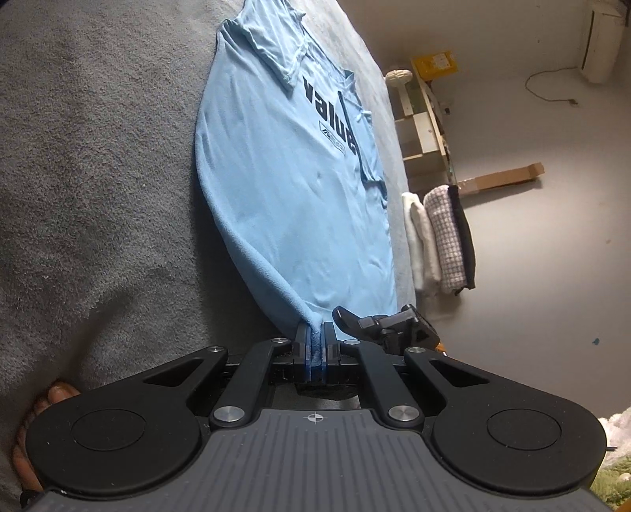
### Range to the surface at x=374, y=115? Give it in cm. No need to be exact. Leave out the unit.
72

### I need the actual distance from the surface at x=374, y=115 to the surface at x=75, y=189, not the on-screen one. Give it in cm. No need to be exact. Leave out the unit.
75

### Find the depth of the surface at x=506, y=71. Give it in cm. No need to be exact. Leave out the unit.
158

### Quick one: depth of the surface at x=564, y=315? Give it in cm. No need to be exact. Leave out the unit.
144

